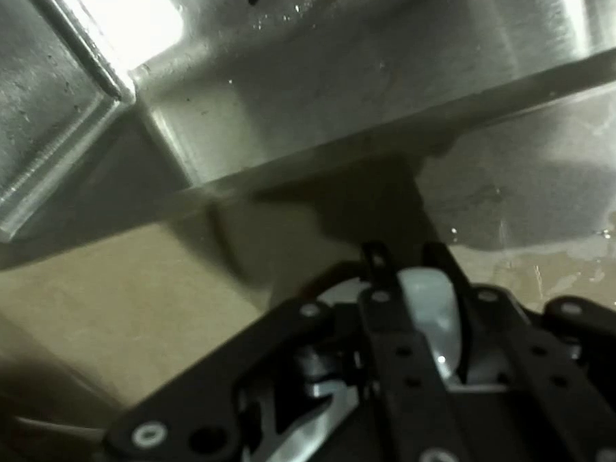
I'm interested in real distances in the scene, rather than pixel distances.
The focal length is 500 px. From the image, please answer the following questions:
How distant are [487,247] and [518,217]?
0.016 m

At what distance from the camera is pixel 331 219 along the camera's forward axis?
184 millimetres

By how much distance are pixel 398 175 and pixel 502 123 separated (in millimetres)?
36

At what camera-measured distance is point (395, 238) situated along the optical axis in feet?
0.606

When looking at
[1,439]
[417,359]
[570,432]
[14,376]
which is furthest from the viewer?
[1,439]

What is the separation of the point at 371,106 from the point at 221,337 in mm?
128

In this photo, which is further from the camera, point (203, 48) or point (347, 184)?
point (203, 48)

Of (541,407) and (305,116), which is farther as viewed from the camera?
(305,116)

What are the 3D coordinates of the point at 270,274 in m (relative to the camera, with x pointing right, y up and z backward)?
(-0.015, -0.018, -0.208)

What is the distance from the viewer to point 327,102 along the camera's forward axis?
8.99 inches

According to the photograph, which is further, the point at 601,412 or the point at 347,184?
the point at 347,184

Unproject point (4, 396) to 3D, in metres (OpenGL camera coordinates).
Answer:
(-0.194, -0.106, -0.325)

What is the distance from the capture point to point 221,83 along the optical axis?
1.026ft

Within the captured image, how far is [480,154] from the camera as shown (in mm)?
157

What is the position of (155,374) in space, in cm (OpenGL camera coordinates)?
(-8.3, -7.8, -27.4)

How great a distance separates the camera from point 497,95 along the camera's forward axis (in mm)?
155

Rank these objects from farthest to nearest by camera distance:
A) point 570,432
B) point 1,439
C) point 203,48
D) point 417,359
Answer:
point 1,439
point 203,48
point 417,359
point 570,432

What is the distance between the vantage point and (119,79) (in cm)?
35.5

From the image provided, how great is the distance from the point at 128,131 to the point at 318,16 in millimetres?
145

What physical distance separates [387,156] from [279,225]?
0.165ft

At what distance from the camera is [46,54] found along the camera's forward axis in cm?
32.1

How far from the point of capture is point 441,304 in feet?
0.436

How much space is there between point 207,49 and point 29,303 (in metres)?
0.192
